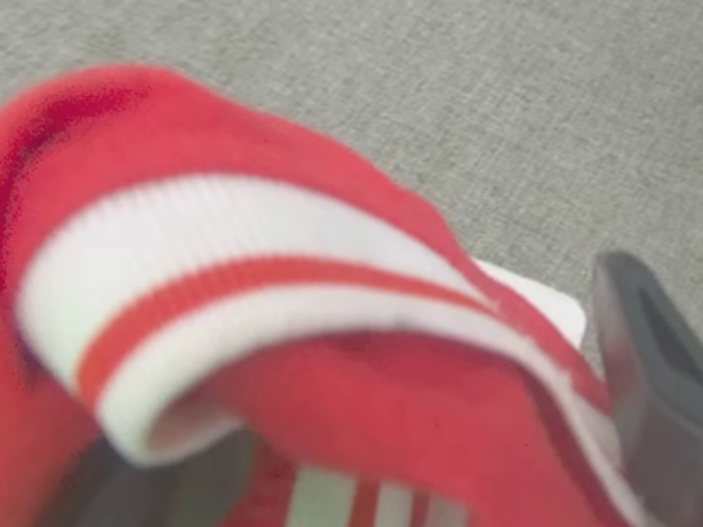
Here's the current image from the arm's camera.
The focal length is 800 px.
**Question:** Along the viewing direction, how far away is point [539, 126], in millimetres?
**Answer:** 193

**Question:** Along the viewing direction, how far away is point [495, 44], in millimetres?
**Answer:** 205

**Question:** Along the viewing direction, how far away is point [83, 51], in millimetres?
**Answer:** 202

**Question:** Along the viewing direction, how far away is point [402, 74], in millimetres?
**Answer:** 198

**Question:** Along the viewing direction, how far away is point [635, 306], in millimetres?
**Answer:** 90

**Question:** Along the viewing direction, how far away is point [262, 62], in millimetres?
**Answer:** 200

